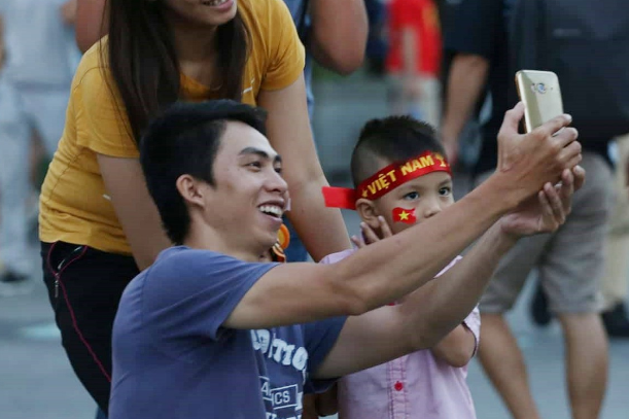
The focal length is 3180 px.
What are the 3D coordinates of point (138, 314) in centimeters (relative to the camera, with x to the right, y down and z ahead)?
(-32, 19, 573)

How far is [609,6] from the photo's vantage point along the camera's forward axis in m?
10.1

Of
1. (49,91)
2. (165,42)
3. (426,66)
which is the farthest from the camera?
(426,66)

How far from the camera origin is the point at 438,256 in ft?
18.0

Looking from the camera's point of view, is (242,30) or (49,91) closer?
(242,30)

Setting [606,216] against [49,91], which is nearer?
[606,216]

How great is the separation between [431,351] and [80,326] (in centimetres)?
76

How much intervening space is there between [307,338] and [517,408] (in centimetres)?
397

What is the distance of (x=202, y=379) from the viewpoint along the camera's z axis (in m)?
5.72

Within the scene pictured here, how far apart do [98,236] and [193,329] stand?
1170 millimetres

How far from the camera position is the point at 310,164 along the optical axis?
6.87 meters

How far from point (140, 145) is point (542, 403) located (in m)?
6.75

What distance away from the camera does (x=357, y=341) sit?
6.29 metres

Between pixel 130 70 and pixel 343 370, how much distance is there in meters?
0.73

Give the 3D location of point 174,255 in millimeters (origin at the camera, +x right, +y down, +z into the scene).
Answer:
(-250, 83, 5687)

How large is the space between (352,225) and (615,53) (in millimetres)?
12592

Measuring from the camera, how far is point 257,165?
5.81 metres

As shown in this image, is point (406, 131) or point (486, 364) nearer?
point (406, 131)

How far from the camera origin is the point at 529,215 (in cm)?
558

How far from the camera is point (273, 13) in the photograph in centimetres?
668

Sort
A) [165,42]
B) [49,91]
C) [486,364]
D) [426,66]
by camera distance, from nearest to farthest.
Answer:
[165,42], [486,364], [49,91], [426,66]

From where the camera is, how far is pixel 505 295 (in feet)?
33.9

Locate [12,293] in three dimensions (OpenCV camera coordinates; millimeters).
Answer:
(-1679, 470, 17766)
